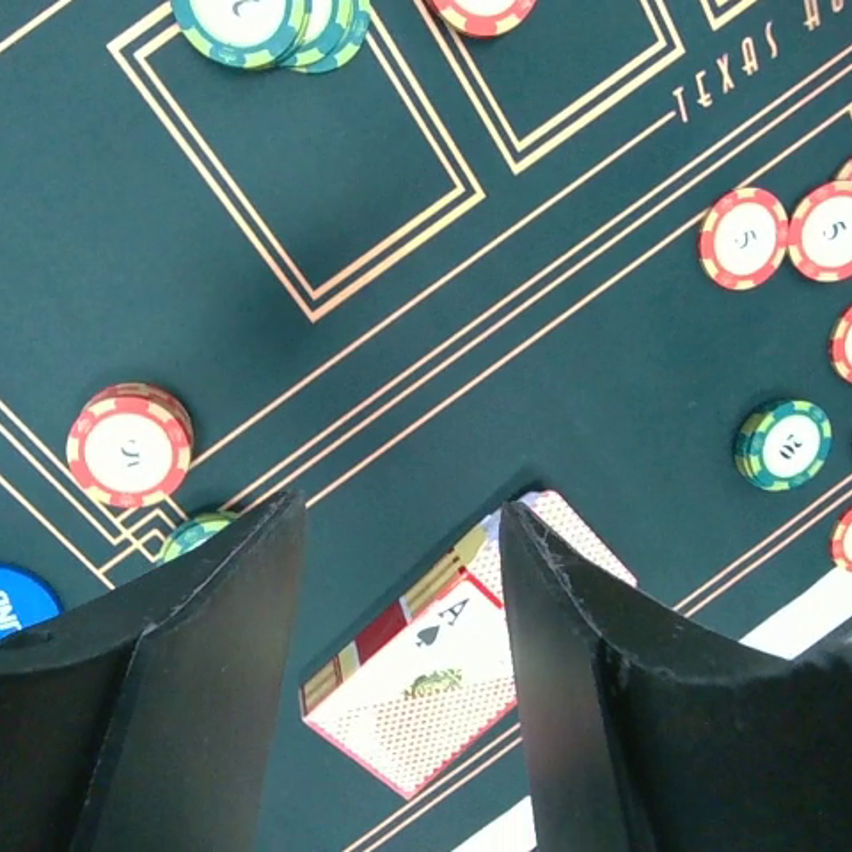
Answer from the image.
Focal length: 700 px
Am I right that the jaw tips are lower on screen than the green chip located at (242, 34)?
Yes.

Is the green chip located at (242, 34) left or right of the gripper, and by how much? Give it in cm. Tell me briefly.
It comes to 5.2 cm to the left.

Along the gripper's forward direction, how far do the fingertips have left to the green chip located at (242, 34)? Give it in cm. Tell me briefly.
Roughly 14.4 cm.

